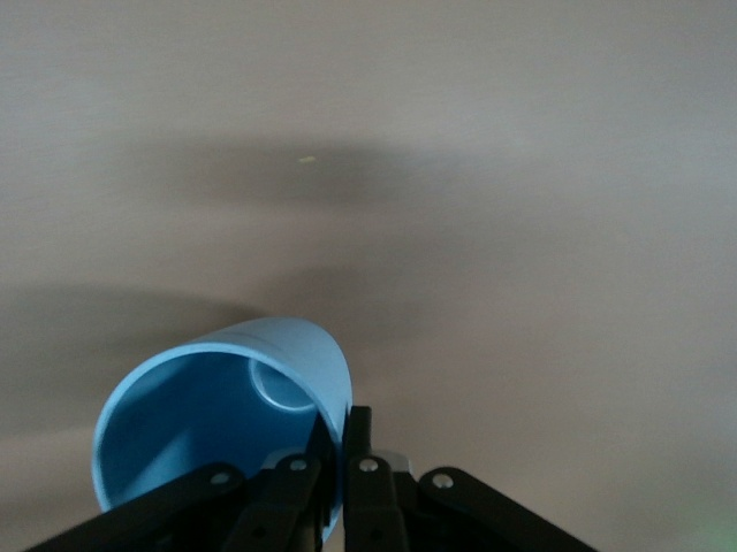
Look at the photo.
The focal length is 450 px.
(1) Who's closer to the camera, the spot at pixel column 698, row 427 or the spot at pixel column 273, row 108?
Solution: The spot at pixel column 273, row 108
(2) Who's closer to the camera, the spot at pixel column 662, row 369 or the spot at pixel column 650, row 73?
Solution: The spot at pixel column 650, row 73
(3) Who's closer to the camera, the spot at pixel column 516, row 275 or the spot at pixel column 589, row 421?
Solution: The spot at pixel column 516, row 275
(4) Let me know the depth of the spot at pixel column 569, row 23.
Solution: 27.7 centimeters
(5) dist the spot at pixel column 698, row 427 to the spot at pixel column 589, row 421?
Solution: 16.6 centimeters
